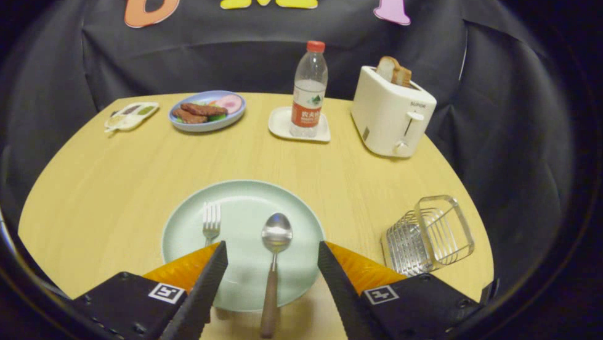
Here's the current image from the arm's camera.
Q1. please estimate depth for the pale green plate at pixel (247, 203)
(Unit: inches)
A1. About 11.4 inches.

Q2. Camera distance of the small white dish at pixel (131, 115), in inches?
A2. About 16.6 inches.

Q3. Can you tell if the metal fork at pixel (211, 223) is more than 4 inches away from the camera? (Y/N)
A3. Y.

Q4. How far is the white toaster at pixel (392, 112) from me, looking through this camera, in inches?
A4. About 13.3 inches.

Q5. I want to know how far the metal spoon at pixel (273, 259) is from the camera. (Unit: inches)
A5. About 9.0 inches.

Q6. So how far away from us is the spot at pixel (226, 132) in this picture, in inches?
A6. About 17.1 inches.

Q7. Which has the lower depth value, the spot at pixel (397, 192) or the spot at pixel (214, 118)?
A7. The spot at pixel (397, 192).

